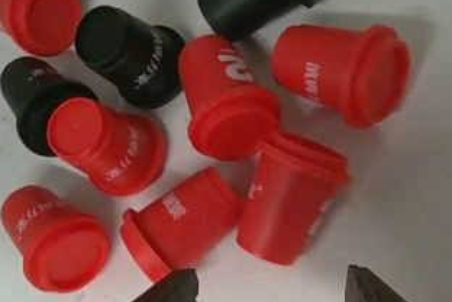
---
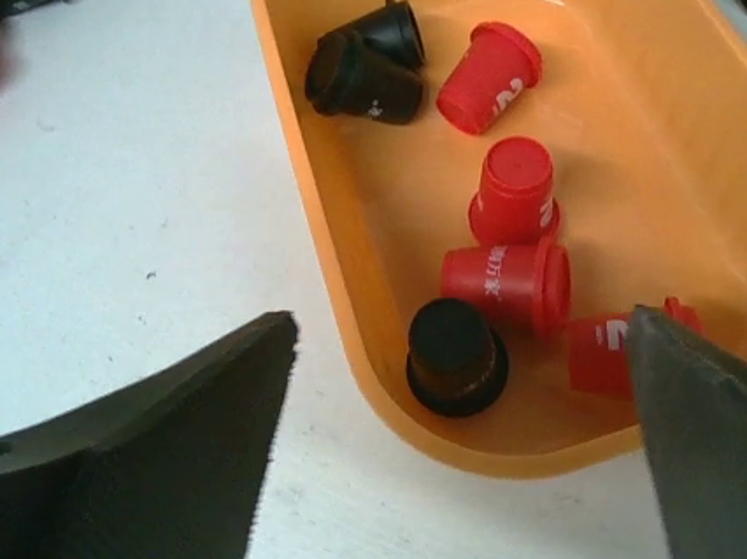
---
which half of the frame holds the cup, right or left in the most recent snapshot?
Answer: right
